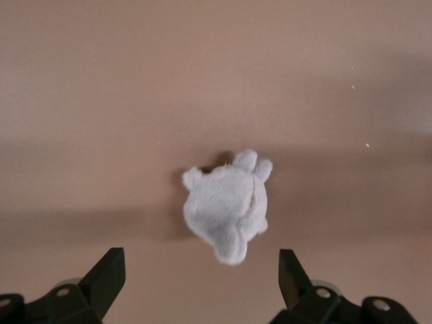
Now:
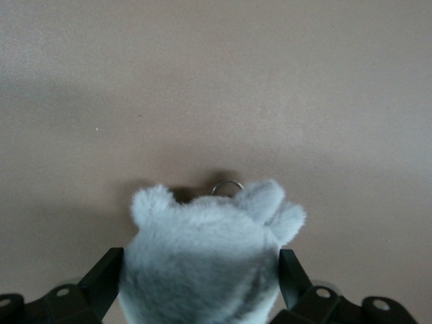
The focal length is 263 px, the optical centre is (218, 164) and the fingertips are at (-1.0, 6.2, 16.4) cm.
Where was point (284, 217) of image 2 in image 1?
[261, 167]
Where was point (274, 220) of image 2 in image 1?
[256, 169]
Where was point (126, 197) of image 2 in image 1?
[177, 178]
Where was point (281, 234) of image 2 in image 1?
[261, 176]
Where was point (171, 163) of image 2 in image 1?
[199, 153]
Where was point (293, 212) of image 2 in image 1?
[265, 163]
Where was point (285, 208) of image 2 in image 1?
[260, 162]
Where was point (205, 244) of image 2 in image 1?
[225, 186]
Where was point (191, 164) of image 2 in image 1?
[208, 152]
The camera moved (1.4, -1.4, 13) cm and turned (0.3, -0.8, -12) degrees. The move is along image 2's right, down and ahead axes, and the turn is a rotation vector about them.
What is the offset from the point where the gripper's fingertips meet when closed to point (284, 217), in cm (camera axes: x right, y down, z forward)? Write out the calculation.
Same point in image 1: (261, 167)
Lens distortion: small
Without the rotation = (261, 167) rotated by (-0.3, 0.8, 12) degrees = (263, 178)
Parallax in y = 178 - 217 = -39 px
Pixels from centre = 178 - 164 = 14 px
Depth = (focal length × move down - pixels from centre × move ahead) / parallax = (263 × (-1.4) - 14 × 13) / (-39) = (-368.2 - 182) / (-39) = -550.2 / (-39) = 14.1 cm
Right of the camera = (x - centre x) × depth / focal length = (284 - 218) × 14.1 / 263 = 3.5 cm
Down from the camera = (y - centre y) × depth / focal length = (217 - 164) × 14.1 / 263 = 2.8 cm
From the fingertips = (right, down, depth) - fingertips = (3.5, 2.8, 14.1) - (-1.0, 6.2, 16.4) = (4.5, -3.4, -2.3) cm
Between the fingers? no
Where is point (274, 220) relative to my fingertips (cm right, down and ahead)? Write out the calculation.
Same point in image 1: (256, 169)
Lens distortion: small
Without the rotation = (256, 169) rotated by (-0.3, 0.8, 12) degrees = (258, 179)
Parallax in y = 179 - 220 = -41 px
Pixels from centre = 179 - 164 = 15 px
Depth = (focal length × move down - pixels from centre × move ahead) / parallax = (263 × (-1.4) - 15 × 13) / (-41) = (-368.2 - 195) / (-41) = -563.2 / (-41) = 13.7 cm
Right of the camera = (x - centre x) × depth / focal length = (274 - 218) × 13.7 / 263 = 2.9 cm
Down from the camera = (y - centre y) × depth / focal length = (220 - 164) × 13.7 / 263 = 2.9 cm
From the fingertips = (right, down, depth) - fingertips = (2.9, 2.9, 13.7) - (-1.0, 6.2, 16.4) = (3.9, -3.3, -2.7) cm
Between the fingers? no
